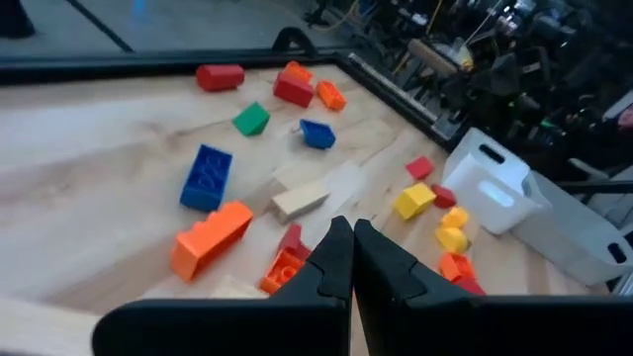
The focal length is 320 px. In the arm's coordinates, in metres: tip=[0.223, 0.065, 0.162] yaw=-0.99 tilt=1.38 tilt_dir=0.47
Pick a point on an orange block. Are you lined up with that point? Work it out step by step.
Orange block: at (211, 237)
Where the gripper would land if lowered vertically: below the image
Offset right in the image ~ -0.037 m
Offset up in the image ~ 0.088 m
Image right, in the arm's axes = (cos(yaw), sin(yaw)) = (cos(-0.99), sin(-0.99)) = (0.549, -0.836)
Image up, in the arm's axes = (-sin(yaw), cos(yaw)) = (0.836, 0.549)
Move = offset right * image right + offset up * image up = -0.037 * (0.549, -0.836) + 0.088 * (0.836, 0.549) = (0.053, 0.079) m
Target = tip + move = (0.223, 0.065) + (0.053, 0.079) = (0.276, 0.144) m
Distance to move = sqrt(0.053**2 + 0.079**2) = 0.095 m
Lined up (within 0.02 m)? 0.095 >= 0.02, so no
